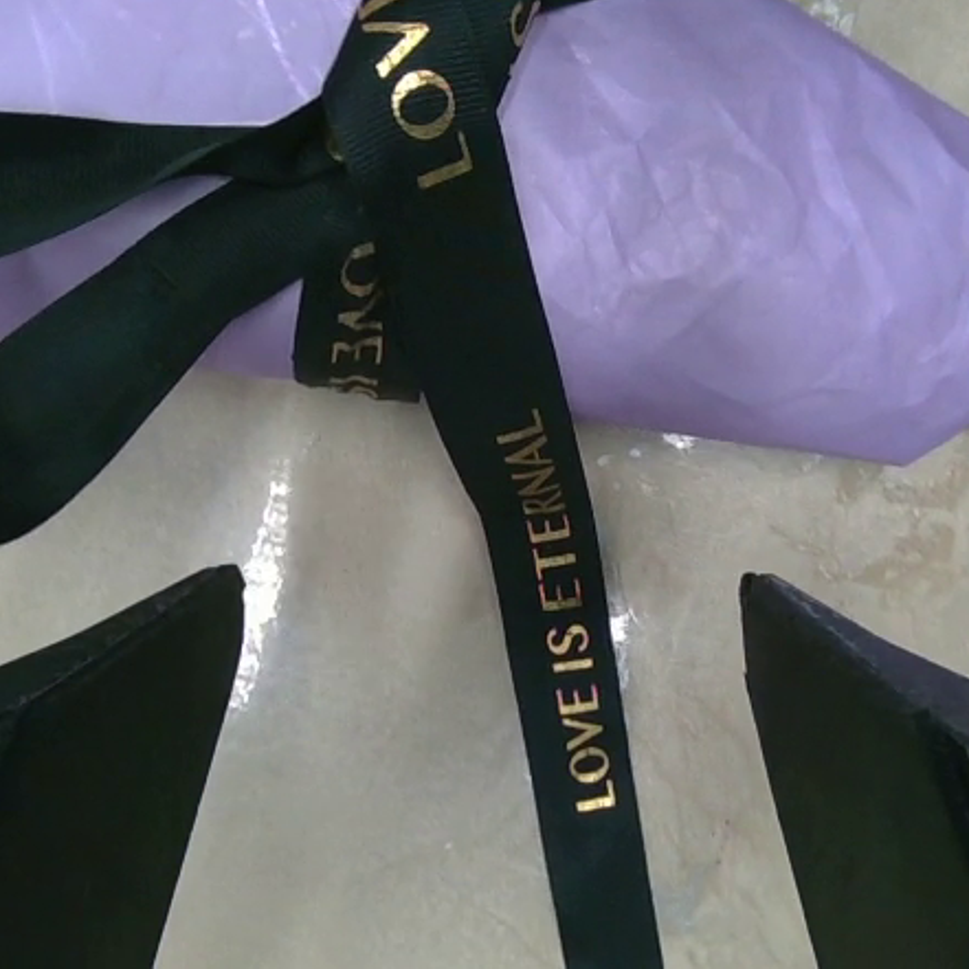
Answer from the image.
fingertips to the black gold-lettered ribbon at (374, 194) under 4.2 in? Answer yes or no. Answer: Yes.
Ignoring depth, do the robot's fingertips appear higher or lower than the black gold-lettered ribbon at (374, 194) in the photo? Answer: Lower.
